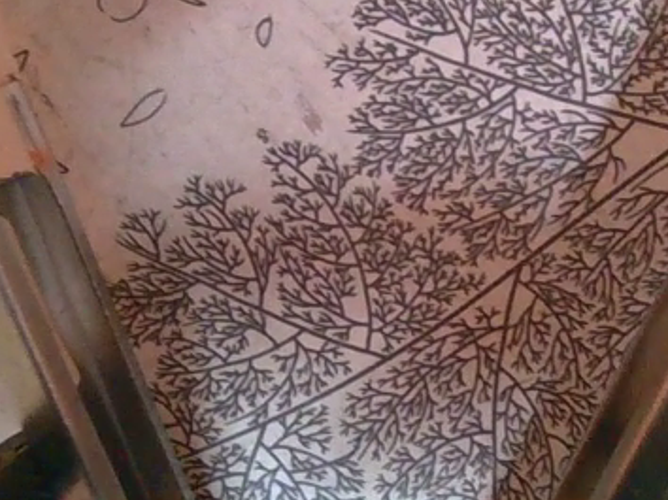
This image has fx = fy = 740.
<question>What distance separates pixel (x=527, y=463) from the camera?
A) 0.17m B) 0.04m C) 0.07m D) 0.11m</question>
<answer>D) 0.11m</answer>
<question>What distance separates pixel (x=665, y=317) from the camera?
A) 0.14m B) 0.21m C) 0.10m</question>
<answer>C) 0.10m</answer>
<question>What distance separates pixel (x=368, y=16) from the camera?
A) 0.10m B) 0.18m C) 0.05m</question>
<answer>A) 0.10m</answer>
<question>What distance separates pixel (x=563, y=51) from the camera?
A) 0.19m B) 0.10m</question>
<answer>B) 0.10m</answer>
<question>What distance separates pixel (x=470, y=491) from the camera?
A) 0.11m B) 0.36m C) 0.20m D) 0.06m</question>
<answer>A) 0.11m</answer>
<question>What distance separates pixel (x=168, y=225) from the camera?
A) 0.17m B) 0.10m C) 0.29m D) 0.49m</question>
<answer>B) 0.10m</answer>
